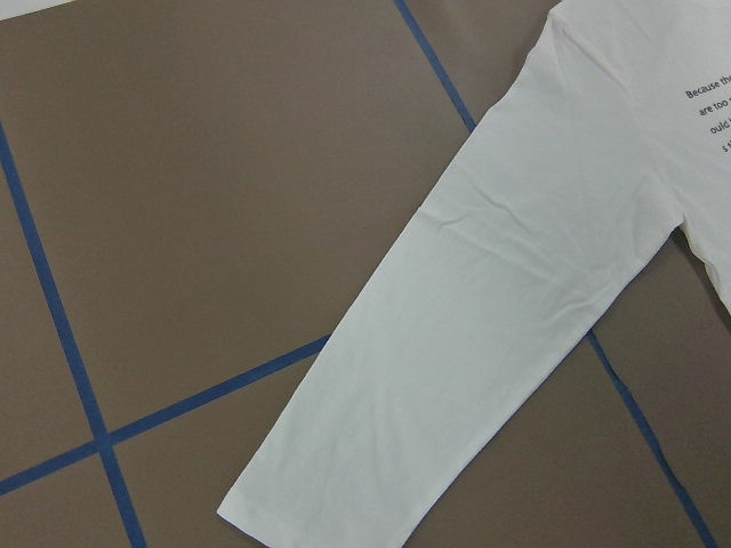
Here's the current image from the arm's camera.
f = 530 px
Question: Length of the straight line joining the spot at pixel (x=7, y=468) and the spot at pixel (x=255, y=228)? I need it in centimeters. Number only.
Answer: 25.8

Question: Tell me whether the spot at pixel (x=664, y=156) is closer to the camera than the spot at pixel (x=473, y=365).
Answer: no

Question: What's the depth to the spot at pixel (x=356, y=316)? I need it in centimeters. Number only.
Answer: 44.9

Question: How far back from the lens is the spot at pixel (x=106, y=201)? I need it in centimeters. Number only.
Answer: 45.3

